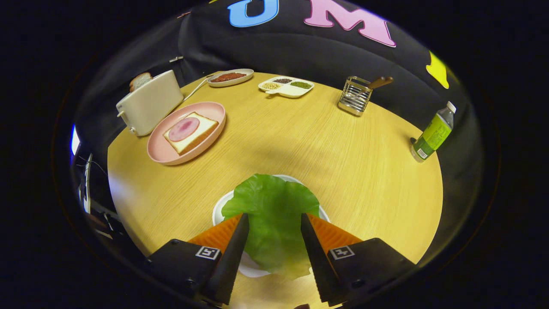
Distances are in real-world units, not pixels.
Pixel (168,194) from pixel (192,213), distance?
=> About 3 in
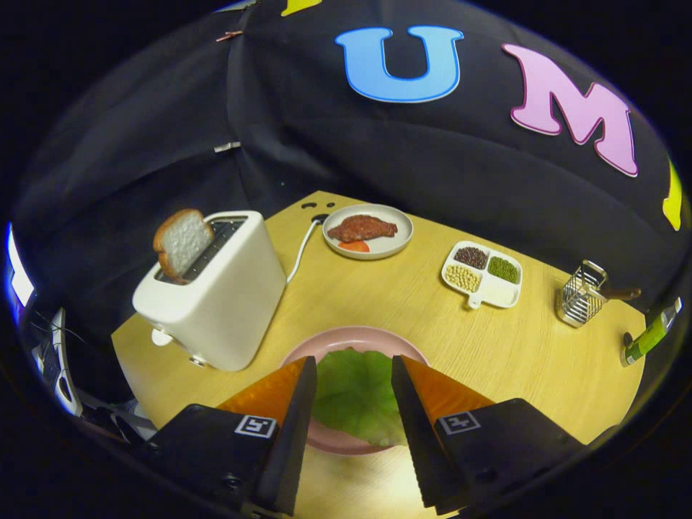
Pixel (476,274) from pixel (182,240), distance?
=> About 18 in
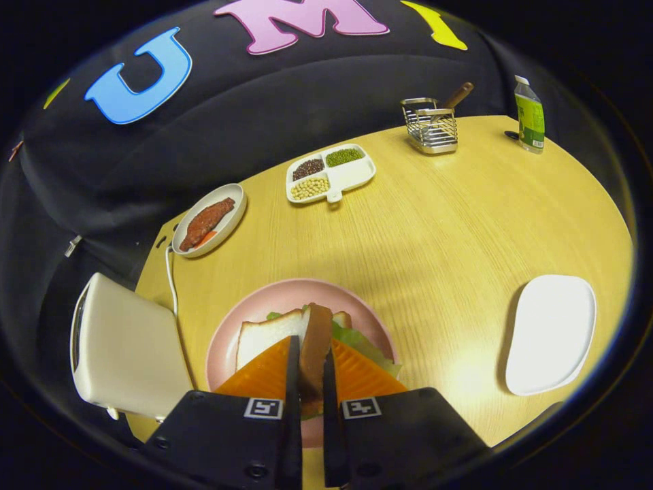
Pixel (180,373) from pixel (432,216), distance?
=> About 15 in
